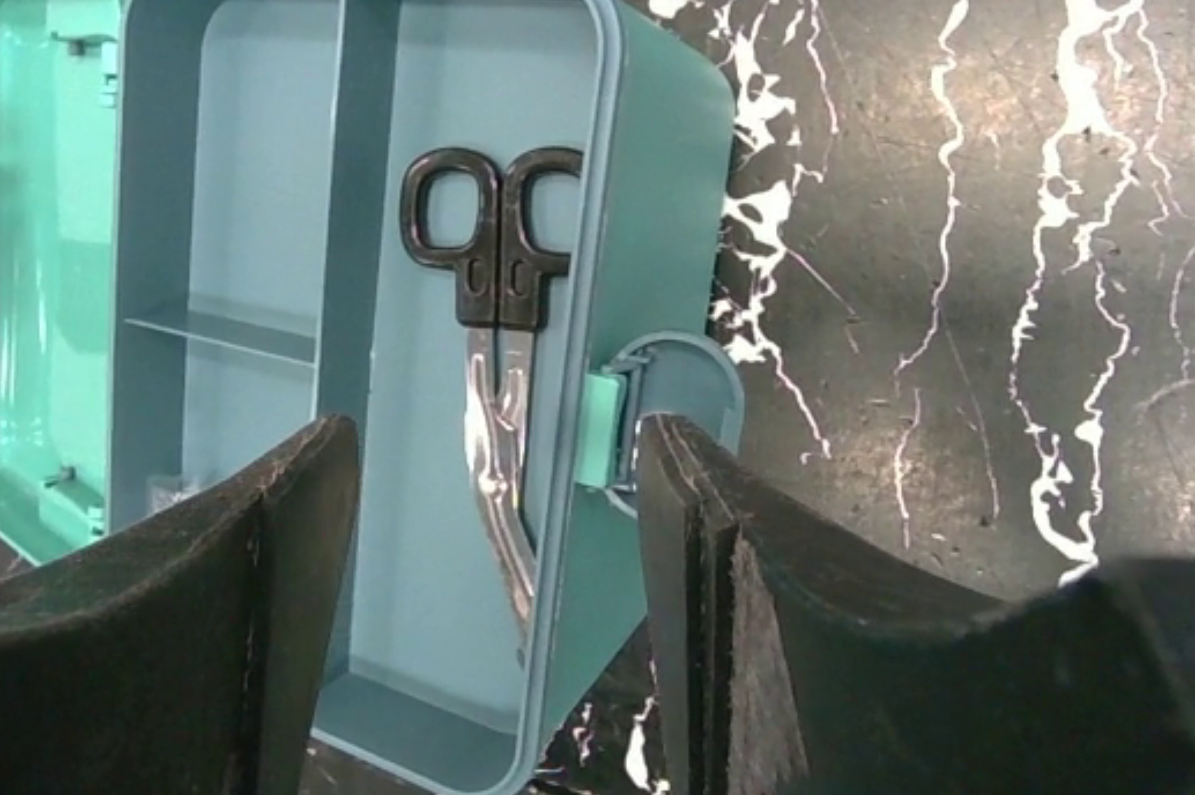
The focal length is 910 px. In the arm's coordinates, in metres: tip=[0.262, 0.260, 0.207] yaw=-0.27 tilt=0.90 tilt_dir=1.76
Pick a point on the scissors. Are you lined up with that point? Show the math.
Scissors: at (505, 271)
Where the gripper would land, going straight down: (663, 367)
Error right in the picture ≈ -0.043 m
Error up in the picture ≈ 0.022 m
Picture right, in the arm's axes = (cos(yaw), sin(yaw)) = (cos(-0.27), sin(-0.27)) = (0.964, -0.267)
Picture up, in the arm's axes = (-sin(yaw), cos(yaw)) = (0.267, 0.964)
Move = error right × picture right + error up × picture up = -0.043 × (0.964, -0.267) + 0.022 × (0.267, 0.964) = (-0.036, 0.033) m
Target = tip + move = (0.262, 0.260) + (-0.036, 0.033) = (0.226, 0.293) m
Length of the move = √((-0.036)² + 0.033²) = 0.049 m
Lined up (within 0.02 m)? 0.049 ≥ 0.02, so no
